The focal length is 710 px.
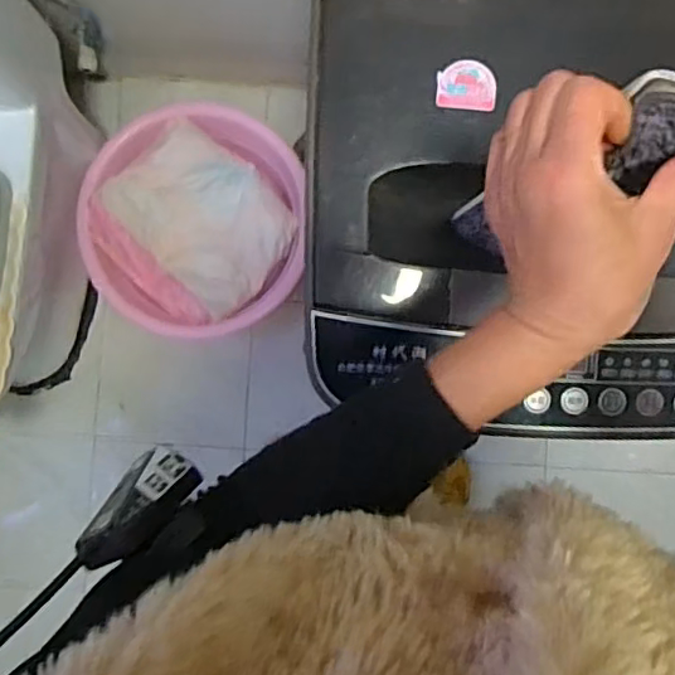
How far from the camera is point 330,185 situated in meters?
0.596

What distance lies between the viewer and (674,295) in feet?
2.011

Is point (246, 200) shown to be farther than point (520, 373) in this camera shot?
Yes

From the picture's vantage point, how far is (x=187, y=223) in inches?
52.88

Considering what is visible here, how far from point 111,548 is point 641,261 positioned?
277 mm

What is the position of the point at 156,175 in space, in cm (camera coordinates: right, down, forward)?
(-33.5, -30.0, 131.4)

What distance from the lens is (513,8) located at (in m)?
0.619

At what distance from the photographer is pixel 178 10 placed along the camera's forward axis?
4.058ft

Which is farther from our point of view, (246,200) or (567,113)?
(246,200)

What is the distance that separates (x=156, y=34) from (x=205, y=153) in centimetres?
22.4

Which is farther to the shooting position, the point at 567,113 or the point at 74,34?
the point at 74,34

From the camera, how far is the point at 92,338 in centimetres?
139.8

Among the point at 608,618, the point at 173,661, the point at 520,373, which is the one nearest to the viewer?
the point at 173,661

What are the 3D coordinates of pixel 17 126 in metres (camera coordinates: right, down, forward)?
(-0.460, -0.302, 1.017)

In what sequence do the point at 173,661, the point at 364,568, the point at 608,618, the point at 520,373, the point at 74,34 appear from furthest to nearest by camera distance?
the point at 74,34 > the point at 520,373 > the point at 364,568 > the point at 608,618 > the point at 173,661

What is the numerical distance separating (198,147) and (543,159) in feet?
3.600

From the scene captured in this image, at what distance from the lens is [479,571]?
0.301 metres

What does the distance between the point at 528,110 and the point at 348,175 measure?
0.901ft

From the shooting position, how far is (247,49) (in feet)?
4.240

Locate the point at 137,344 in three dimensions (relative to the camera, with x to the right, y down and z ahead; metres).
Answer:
(-0.393, 0.014, 1.397)

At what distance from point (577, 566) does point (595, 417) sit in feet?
1.192

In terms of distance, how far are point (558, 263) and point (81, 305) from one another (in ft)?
3.936

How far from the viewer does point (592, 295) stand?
0.317 m
